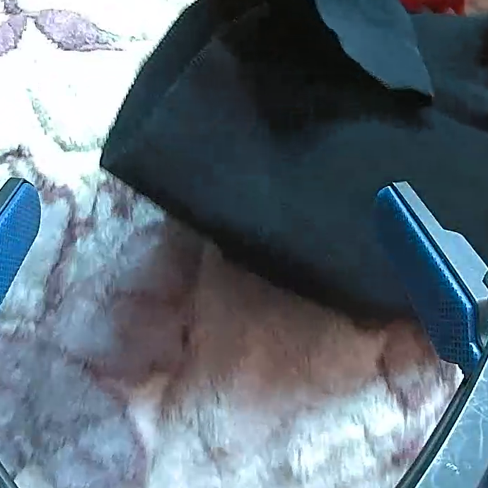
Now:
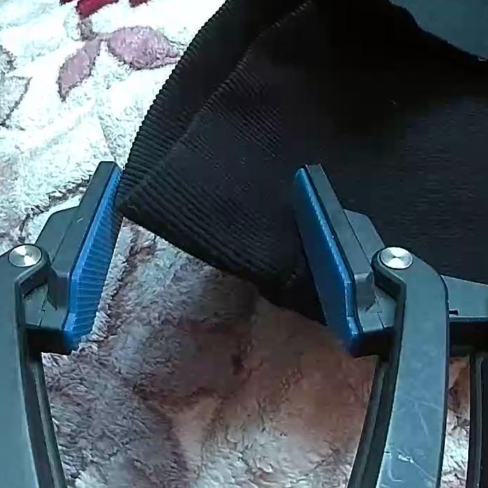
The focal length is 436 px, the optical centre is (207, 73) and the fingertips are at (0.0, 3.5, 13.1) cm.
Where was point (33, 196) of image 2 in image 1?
out of view
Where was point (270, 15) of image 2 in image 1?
[230, 13]
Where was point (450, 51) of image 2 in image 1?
[363, 76]
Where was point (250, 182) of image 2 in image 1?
[206, 165]
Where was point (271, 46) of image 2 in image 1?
[228, 41]
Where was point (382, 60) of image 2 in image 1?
[307, 74]
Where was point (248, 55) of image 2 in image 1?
[209, 45]
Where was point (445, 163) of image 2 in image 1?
[358, 167]
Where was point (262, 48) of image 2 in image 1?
[222, 41]
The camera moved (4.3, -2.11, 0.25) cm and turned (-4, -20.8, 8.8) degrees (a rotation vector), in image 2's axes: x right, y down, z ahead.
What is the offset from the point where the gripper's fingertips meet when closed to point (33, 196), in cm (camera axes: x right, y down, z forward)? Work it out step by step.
Same point in image 1: out of view, so can't triangulate
Depth ≈ 17.8 cm
Right of the camera ≈ -7.8 cm
Down from the camera ≈ 5.5 cm
From the fingertips = (right, down, depth) - fingertips = (-7.8, 5.5, 17.8) - (0.0, 3.5, 13.1) = (-7.8, 2.0, 4.7) cm
Is that point where the fingertips would close? no
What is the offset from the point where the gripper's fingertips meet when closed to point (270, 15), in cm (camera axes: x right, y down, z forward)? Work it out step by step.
Same point in image 1: (230, 13)
Lens distortion: small
Corrected for the turn = (230, 13) rotated by (4, 20.8, -8.8) degrees = (387, -41)
Shift in x = 387 - 270 = 117 px
Pixels from centre = 387 - 207 = 180 px
Depth = (focal length · move right - pixels from centre · move ahead) / shift = (436 · 4.3 - 180 · 0.25) / 117 = (1874.8 - 45) / 117 = 1829.8 / 117 = 15.6 cm
Right of the camera = (x - centre x) · depth / focal length = (270 - 207) · 15.6 / 436 = 2.3 cm
Down from the camera = (y - centre y) · depth / focal length = (15 - 73) · 15.6 / 436 = -2.1 cm
From the fingertips = (right, down, depth) - fingertips = (2.3, -2.1, 15.6) - (0.0, 3.5, 13.1) = (2.3, -5.6, 2.5) cm
Is that point where the fingertips would close? no
